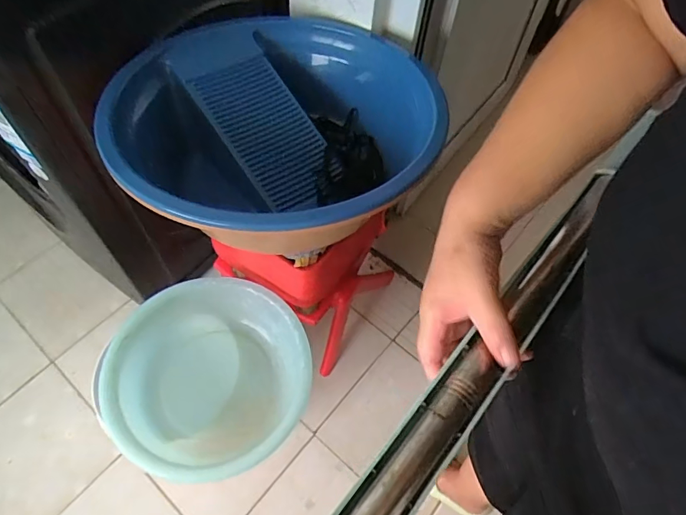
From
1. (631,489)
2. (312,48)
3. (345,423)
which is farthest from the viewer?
(345,423)

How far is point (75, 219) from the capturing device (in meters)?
0.882

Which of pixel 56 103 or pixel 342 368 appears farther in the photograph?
pixel 342 368

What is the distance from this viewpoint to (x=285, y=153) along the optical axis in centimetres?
77.4

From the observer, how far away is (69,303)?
4.139 feet

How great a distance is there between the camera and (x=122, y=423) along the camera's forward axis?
2.307 ft

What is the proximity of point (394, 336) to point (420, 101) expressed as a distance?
2.105 feet

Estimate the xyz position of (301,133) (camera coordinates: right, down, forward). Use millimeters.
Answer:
(-72, -215, 783)

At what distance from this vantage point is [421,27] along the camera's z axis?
2.743ft

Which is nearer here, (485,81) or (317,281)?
(317,281)

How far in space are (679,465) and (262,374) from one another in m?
0.752

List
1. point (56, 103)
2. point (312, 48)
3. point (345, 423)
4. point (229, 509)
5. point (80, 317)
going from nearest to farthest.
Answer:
point (56, 103)
point (312, 48)
point (229, 509)
point (345, 423)
point (80, 317)

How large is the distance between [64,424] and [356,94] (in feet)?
3.257

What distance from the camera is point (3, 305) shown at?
47.95 inches

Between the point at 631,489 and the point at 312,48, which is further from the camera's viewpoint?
the point at 312,48

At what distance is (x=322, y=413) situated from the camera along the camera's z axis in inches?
43.95

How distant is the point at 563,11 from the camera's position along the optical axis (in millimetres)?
1751

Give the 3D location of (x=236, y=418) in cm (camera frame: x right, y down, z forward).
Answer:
(-18.6, 28.2, 80.9)

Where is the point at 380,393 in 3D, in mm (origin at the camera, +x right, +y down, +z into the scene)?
(96, 348, 1175)

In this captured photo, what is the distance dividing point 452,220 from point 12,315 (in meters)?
1.307

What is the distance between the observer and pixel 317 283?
0.804 m

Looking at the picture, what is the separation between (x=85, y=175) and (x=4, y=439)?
2.306ft

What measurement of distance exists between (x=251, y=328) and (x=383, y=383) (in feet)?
1.527
